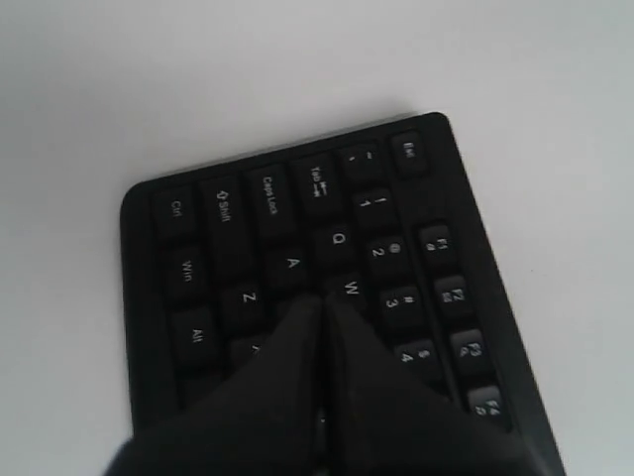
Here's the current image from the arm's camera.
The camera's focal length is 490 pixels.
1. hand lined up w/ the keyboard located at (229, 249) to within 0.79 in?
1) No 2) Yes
1)
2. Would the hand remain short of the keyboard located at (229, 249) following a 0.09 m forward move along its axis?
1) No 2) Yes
1)
